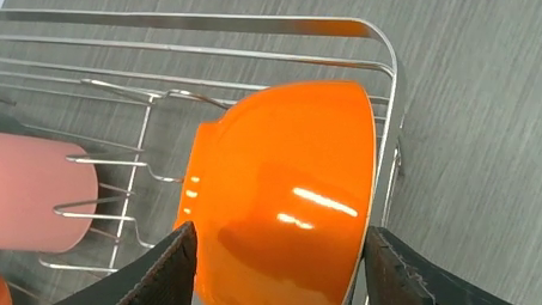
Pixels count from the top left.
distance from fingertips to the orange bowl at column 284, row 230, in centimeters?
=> roughly 0.5 cm
